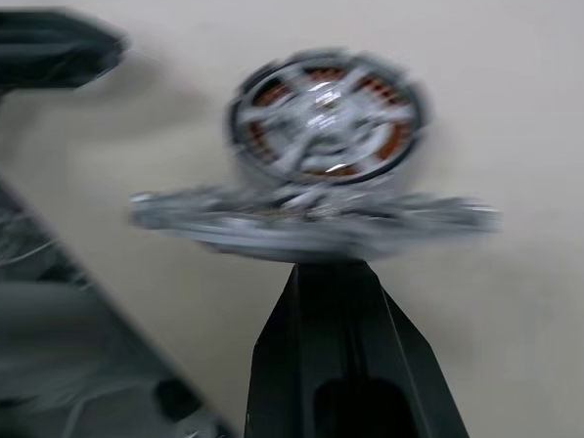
**Question:** Distance of the spot at x=334, y=132 from the lens, in m?
**Answer:** ~0.173m

**Question:** The spot at x=263, y=115 closer than 0.1m to the lens? Write 1 for yes and 0 for no.
**Answer:** 0

**Question:** Does the spot at x=57, y=239 lie beyond 0.1m of the camera? Write 1 for yes and 0 for no.
**Answer:** 1

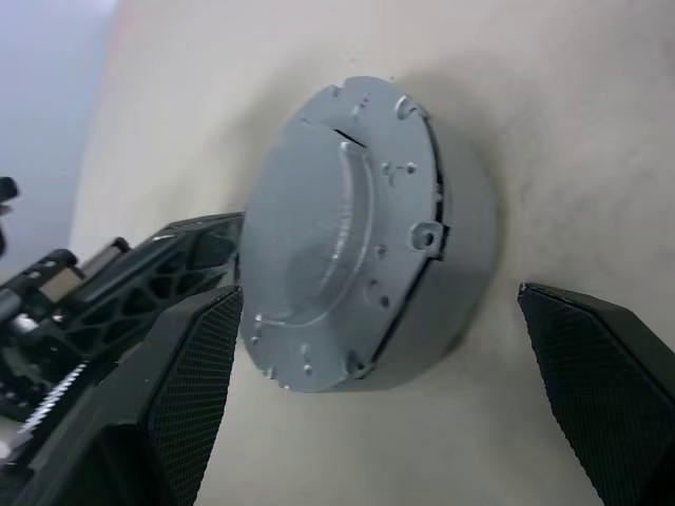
**Question:** Distance of the spot at x=316, y=363 from the lens, in m?
**Answer:** ~0.115m

**Question:** The spot at x=275, y=307 closer than 0.1m to the lens? Write 1 for yes and 0 for no.
**Answer:** 0

**Question:** Does the spot at x=654, y=236 lie beyond 0.05m of the camera? Write 1 for yes and 0 for no.
**Answer:** 1

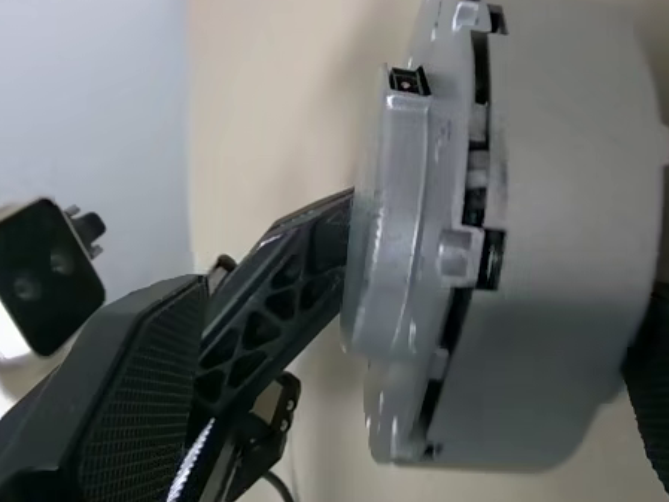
**Question:** Distance of the spot at x=584, y=103 from the lens, in m?
**Answer:** ~0.081m

**Question:** The spot at x=467, y=466 closer than 0.04m to the lens? Write 1 for yes and 0 for no.
**Answer:** 0

**Question:** Does the spot at x=467, y=93 lie beyond 0.1m of the camera? Write 1 for yes and 0 for no.
**Answer:** 0

